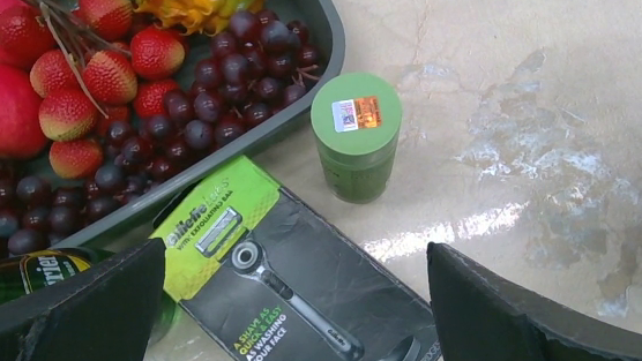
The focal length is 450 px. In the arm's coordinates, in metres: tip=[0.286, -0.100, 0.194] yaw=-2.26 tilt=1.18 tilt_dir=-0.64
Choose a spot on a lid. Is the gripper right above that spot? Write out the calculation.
Lid: at (356, 107)
Where the gripper would land: (328, 289)
Offset right in the picture ≈ 0.021 m
Offset up in the picture ≈ 0.090 m
Picture right, in the arm's axes = (cos(yaw), sin(yaw)) = (cos(-2.26), sin(-2.26)) = (-0.636, -0.772)
Picture up, in the arm's axes = (-sin(yaw), cos(yaw)) = (0.772, -0.636)
Move = offset right × picture right + offset up × picture up = 0.021 × (-0.636, -0.772) + 0.090 × (0.772, -0.636) = (0.056, -0.073) m
Target = tip + move = (0.286, -0.100) + (0.056, -0.073) = (0.342, -0.173) m
Distance to move = √(0.056² + (-0.073)²) = 0.092 m
Lined up (within 0.02 m)? 0.092 ≥ 0.02, so no
